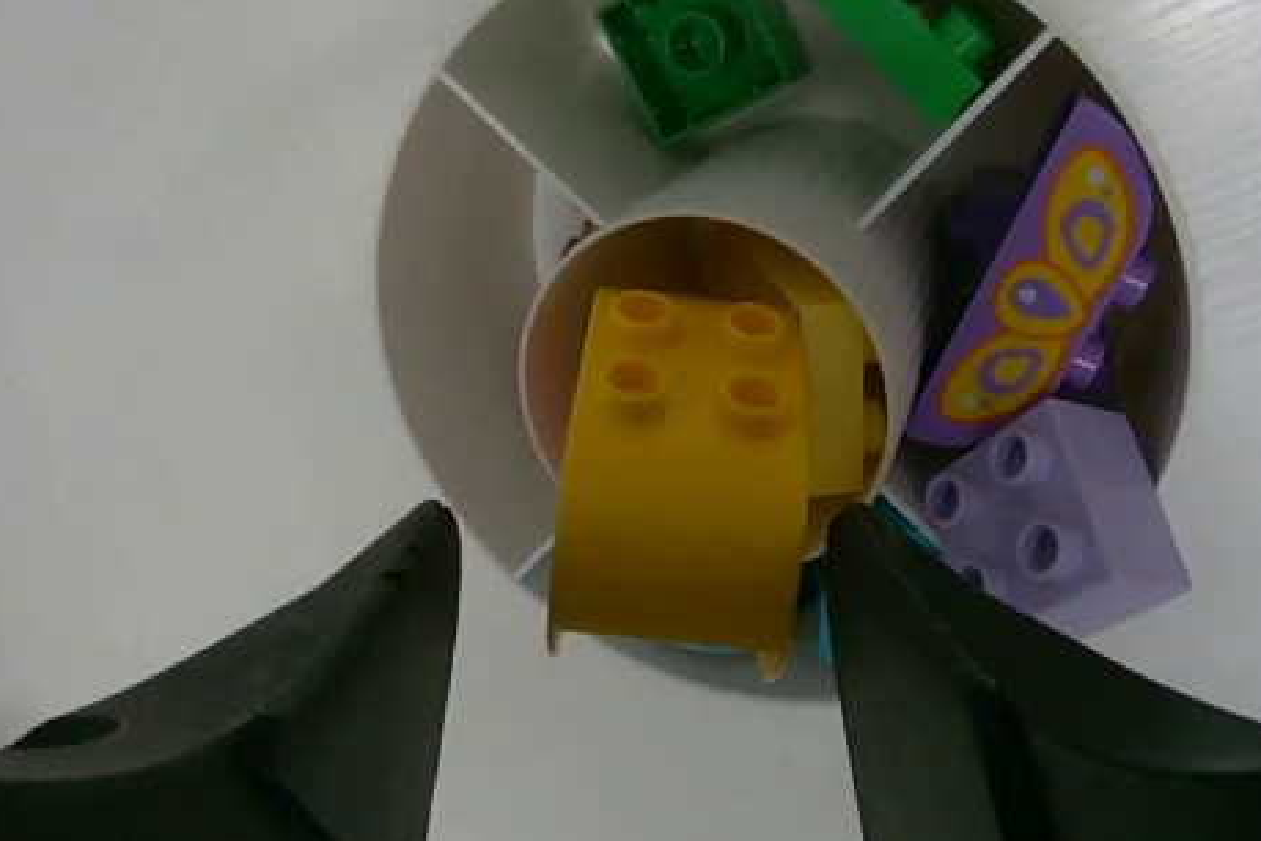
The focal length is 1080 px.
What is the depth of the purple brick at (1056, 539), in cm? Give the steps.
True size ≈ 3.4 cm
Edge pixels: (1006, 429), (1098, 631)
Size in the image = √((1098 − 1006)² + (631 − 429)²) = 222 px
Depth = focal length × true size ÷ size in the image = 1080 × 3.4 ÷ 222 = 16.5 cm
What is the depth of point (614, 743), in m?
0.354
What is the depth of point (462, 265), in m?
0.233
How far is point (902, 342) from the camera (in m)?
0.162
